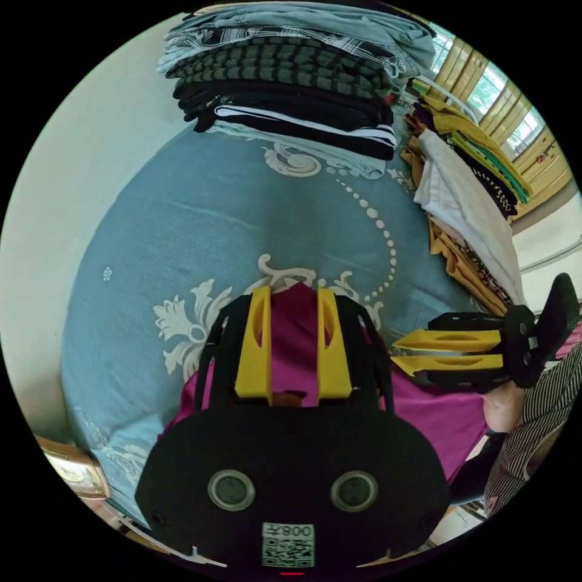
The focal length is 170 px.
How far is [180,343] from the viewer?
0.190 metres

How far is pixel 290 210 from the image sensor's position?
9.12 inches

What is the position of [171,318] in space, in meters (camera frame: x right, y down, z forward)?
(-0.164, 0.029, 0.194)

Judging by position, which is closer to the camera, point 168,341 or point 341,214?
point 168,341

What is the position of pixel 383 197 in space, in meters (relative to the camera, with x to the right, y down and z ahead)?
(0.161, -0.175, 0.249)

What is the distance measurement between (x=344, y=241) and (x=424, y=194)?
0.553 feet

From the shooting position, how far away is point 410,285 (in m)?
0.224

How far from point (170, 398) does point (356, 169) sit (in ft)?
1.574

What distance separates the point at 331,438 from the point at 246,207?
27.1 centimetres

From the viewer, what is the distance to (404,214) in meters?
0.246

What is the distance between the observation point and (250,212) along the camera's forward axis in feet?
0.746

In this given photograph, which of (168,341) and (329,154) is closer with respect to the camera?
(168,341)

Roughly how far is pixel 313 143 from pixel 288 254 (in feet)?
0.776

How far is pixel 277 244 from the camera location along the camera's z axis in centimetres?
22.1

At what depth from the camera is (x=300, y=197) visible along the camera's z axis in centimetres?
23.7

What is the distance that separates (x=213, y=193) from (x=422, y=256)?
1.193ft

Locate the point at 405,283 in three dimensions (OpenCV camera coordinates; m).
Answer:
(0.169, -0.020, 0.224)

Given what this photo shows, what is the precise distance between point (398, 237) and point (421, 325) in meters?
0.143

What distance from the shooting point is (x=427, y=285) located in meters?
0.226

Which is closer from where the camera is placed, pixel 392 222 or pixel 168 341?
pixel 168 341

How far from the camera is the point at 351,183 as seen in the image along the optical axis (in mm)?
249
